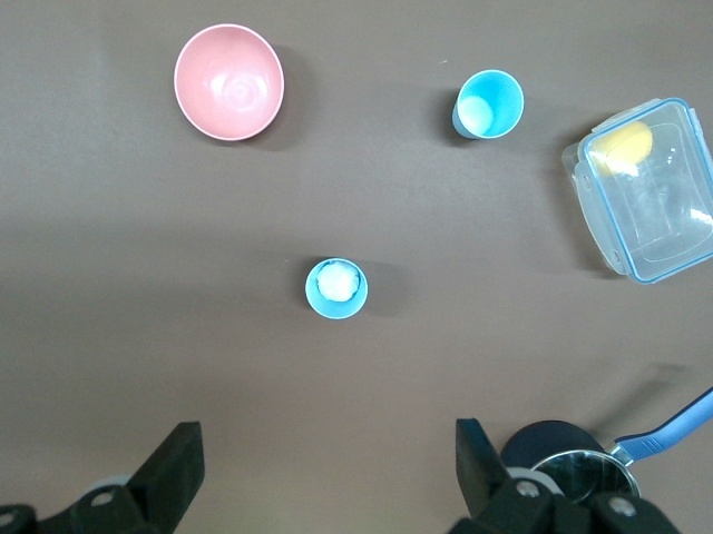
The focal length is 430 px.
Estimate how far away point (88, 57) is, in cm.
55.8
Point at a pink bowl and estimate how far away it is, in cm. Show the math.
Pixel: (228, 78)
Edge pixels: (188, 41), (269, 122)
Size in the image = sqrt((269 - 188)^2 + (122 - 41)^2) = 115 px
Real size: about 13.3 cm
Depth = focal length * real size / size in the image = 430 * 13.3 / 115 = 49.7 cm
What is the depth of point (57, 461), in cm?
66.7
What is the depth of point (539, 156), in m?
0.57
